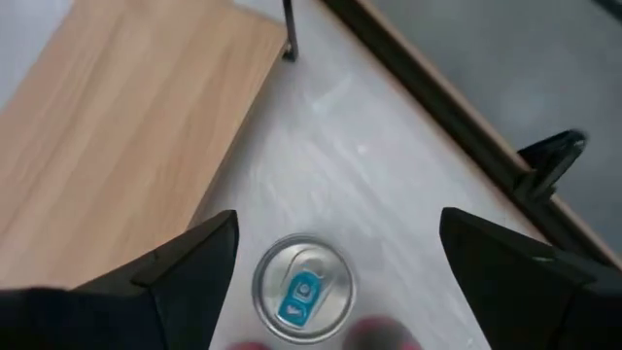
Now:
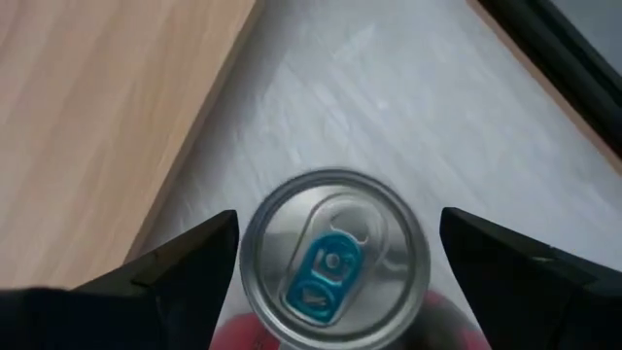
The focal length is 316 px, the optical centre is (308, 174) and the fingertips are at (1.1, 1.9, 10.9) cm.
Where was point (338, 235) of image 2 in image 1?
[307, 273]
